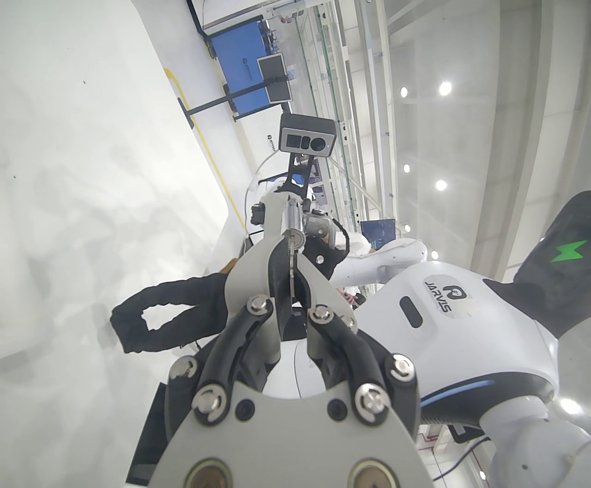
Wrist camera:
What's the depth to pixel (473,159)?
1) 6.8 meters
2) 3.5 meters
2

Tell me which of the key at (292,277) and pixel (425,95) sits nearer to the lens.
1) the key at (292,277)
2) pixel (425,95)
1

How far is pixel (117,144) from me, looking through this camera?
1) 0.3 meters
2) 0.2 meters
1

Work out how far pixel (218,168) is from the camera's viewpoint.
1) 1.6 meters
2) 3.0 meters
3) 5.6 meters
2

